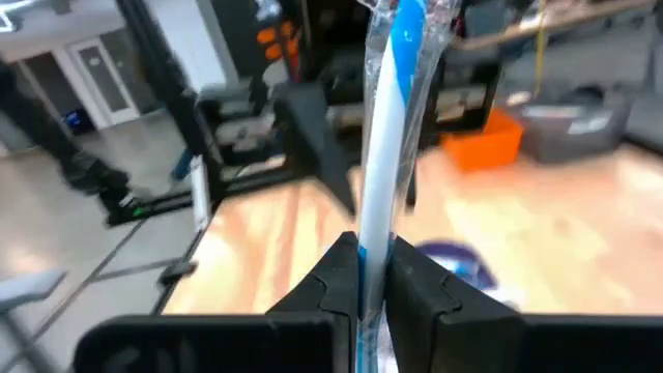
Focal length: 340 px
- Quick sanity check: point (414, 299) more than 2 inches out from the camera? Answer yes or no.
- yes
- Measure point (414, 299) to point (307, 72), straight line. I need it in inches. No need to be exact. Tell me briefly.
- It comes to 7 inches.
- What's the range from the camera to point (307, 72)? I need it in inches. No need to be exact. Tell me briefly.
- Around 8 inches.
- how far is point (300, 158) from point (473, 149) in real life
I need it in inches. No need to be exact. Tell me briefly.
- Estimated: 17 inches.
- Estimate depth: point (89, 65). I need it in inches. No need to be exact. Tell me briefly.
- Estimated at 177 inches.
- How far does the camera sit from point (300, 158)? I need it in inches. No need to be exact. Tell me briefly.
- That's 8 inches.
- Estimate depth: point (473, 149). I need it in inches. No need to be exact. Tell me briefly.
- Approximately 22 inches.
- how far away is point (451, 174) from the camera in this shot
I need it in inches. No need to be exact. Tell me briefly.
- Roughly 23 inches.
